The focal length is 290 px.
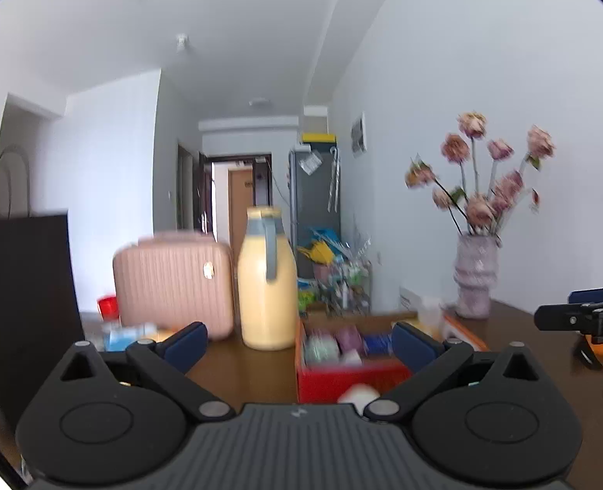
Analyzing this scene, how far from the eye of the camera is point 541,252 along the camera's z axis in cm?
65.6

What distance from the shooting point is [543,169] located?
2.035 feet

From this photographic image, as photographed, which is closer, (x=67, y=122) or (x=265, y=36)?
(x=265, y=36)

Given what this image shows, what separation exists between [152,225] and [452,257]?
261.3 cm

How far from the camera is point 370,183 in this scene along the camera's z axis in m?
2.267

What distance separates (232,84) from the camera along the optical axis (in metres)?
3.111

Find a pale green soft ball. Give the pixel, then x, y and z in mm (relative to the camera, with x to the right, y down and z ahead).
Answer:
[322,348], at (37, 186, 499)

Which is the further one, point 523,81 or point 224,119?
point 224,119

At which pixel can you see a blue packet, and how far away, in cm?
(378,343), 57.4 cm

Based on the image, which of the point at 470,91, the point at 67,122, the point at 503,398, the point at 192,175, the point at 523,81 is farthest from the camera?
the point at 192,175

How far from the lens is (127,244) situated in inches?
102.36

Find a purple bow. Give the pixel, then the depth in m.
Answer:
(351, 339), 0.564 m

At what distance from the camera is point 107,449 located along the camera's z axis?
0.036 meters

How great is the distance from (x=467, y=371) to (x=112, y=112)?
11.535 ft

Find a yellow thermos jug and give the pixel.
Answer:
(267, 280)

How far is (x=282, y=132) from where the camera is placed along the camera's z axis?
4.692 m

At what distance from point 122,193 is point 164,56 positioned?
4.814 ft

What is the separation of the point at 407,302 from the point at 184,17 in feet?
8.884

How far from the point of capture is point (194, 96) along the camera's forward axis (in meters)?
3.314

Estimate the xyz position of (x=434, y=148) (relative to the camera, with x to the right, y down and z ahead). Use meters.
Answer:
(0.654, -0.479, 1.273)

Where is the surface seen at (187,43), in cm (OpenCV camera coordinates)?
(-106.0, -188.9, 207.5)

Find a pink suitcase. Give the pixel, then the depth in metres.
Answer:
[172,282], 0.624 metres
